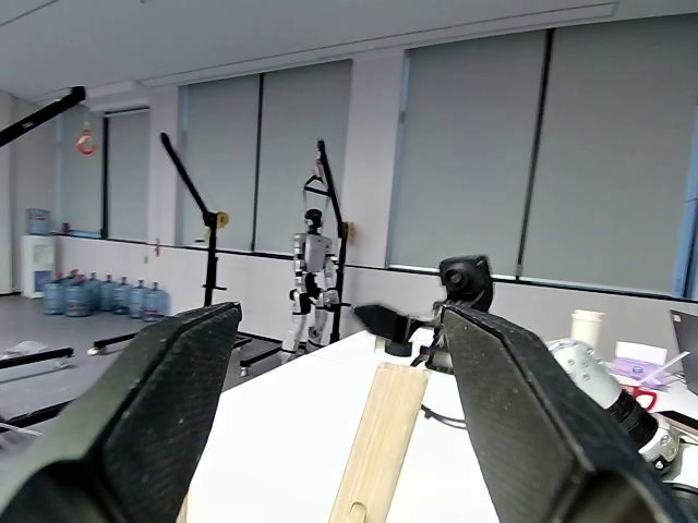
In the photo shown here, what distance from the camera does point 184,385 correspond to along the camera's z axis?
6.8cm

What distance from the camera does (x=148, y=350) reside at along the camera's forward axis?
0.209ft

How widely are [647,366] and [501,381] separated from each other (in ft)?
3.93

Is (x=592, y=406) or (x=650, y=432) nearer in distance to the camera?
(x=592, y=406)

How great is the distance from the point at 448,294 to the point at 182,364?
25.5 cm

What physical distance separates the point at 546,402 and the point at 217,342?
0.07m

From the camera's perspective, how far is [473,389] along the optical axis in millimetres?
81

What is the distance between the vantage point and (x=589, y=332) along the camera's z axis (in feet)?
3.39

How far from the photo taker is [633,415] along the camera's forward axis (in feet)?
0.99

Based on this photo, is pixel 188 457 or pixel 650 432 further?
pixel 650 432

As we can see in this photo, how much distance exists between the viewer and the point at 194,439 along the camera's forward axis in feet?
0.24

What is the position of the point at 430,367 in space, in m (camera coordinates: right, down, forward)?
(0.069, 0.070, 0.280)

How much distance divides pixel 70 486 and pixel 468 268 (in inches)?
10.79

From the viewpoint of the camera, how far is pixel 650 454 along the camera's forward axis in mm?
295

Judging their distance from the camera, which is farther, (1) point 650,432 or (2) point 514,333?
(1) point 650,432

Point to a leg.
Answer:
[376,453]

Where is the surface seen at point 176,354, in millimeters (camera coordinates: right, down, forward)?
(-34, 14, 65)

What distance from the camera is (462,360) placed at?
88mm
